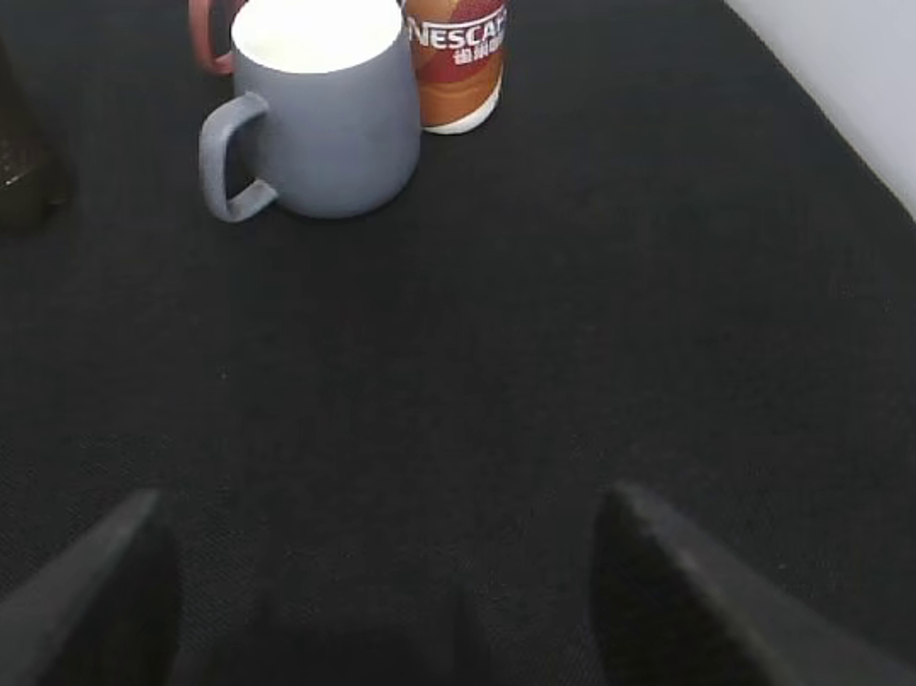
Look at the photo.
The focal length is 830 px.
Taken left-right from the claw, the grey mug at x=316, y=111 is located 0.02 meters left.
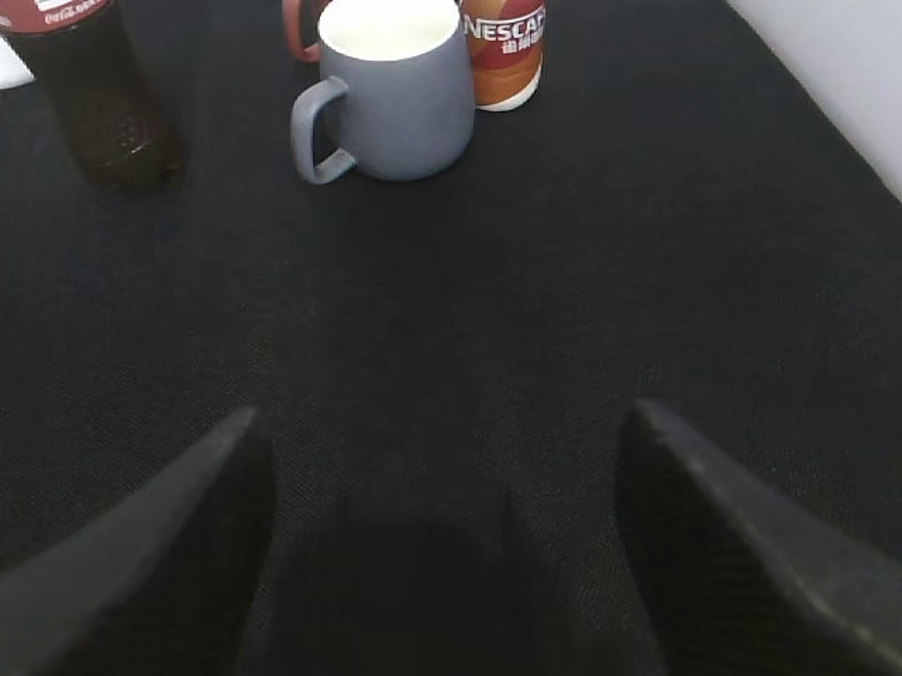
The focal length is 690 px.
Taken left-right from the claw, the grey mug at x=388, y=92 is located 0.02 meters left.
